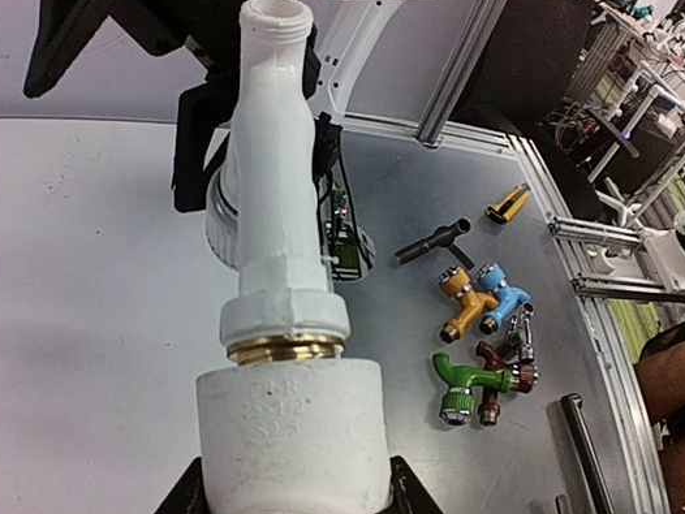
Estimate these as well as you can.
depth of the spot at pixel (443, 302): 58 cm
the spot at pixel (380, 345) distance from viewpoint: 52 cm
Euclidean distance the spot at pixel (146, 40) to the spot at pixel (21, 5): 56 cm
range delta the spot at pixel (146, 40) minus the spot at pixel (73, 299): -29 cm
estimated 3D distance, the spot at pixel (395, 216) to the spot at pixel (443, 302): 15 cm
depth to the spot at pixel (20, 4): 45 cm
